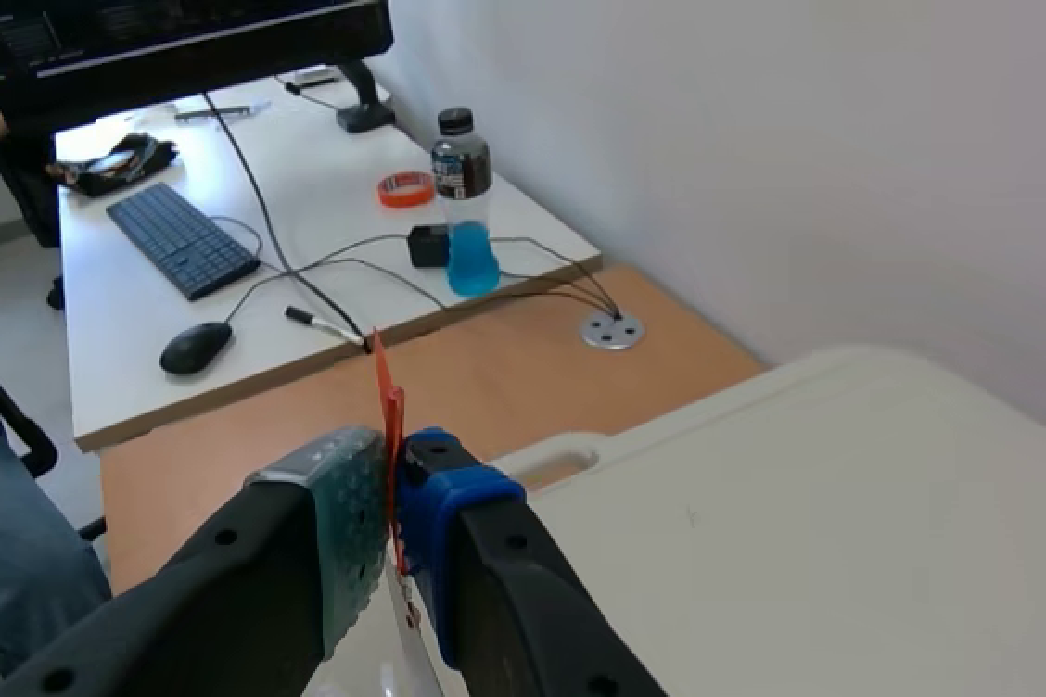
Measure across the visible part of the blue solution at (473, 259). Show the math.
Real size: about 9.0 cm
Endpoints: (473, 223), (473, 295)
Apparent size = 295 - 223 = 72 px
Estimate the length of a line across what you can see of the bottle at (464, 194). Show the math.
Real size: about 22.9 cm
Endpoints: (456, 107), (475, 296)
Apparent size = sqrt((475 - 456)^2 + (296 - 107)^2) = 190 px
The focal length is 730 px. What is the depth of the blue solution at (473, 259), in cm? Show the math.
Depth = focal length * real size / apparent size = 730 * 9.0 / 72 = 91.2 cm
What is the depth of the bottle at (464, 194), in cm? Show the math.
Depth = focal length * real size / apparent size = 730 * 22.9 / 190 = 88.0 cm
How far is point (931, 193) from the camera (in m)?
0.545
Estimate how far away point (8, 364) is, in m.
2.202
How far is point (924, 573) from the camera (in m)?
0.339
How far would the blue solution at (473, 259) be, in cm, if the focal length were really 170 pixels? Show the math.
Depth = focal length * real size / apparent size = 170 * 9.0 / 72 = 21.2 cm
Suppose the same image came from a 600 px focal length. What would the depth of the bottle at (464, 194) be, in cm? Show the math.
Depth = focal length * real size / apparent size = 600 * 22.9 / 190 = 72.3 cm
